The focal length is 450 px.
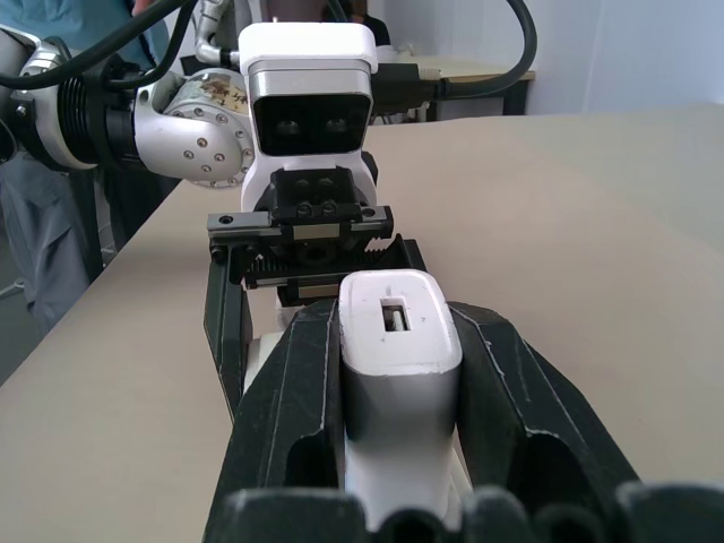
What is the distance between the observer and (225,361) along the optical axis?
133mm

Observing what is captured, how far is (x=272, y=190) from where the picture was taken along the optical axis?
0.563 feet

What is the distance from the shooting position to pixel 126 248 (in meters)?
0.329

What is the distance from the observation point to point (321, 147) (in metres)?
0.166

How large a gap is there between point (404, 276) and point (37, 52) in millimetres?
252

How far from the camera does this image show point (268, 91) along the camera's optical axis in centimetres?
14.0

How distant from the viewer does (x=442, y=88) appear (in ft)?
0.563

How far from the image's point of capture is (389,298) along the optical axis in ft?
0.304

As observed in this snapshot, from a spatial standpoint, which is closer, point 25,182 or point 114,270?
point 114,270

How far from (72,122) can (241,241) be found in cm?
14.8

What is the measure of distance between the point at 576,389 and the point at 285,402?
4.2 centimetres

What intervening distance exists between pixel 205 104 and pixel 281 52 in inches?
4.71

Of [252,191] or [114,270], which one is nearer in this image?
[252,191]

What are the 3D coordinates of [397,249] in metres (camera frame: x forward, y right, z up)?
(0.178, 0.017, 0.009)

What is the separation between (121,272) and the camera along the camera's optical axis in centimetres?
29.4

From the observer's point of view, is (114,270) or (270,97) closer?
(270,97)

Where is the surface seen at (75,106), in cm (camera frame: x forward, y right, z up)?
(23.4, -14.9, 8.7)

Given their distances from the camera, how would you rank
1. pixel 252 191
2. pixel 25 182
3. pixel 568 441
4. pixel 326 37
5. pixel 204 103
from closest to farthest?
pixel 568 441 → pixel 326 37 → pixel 252 191 → pixel 204 103 → pixel 25 182

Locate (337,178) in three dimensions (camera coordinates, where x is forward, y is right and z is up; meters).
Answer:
(0.171, -0.007, 0.036)

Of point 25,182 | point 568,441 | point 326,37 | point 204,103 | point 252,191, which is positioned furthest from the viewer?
point 25,182

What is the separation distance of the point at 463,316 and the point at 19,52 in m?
0.274

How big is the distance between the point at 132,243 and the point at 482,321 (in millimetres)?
319

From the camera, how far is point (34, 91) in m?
0.228
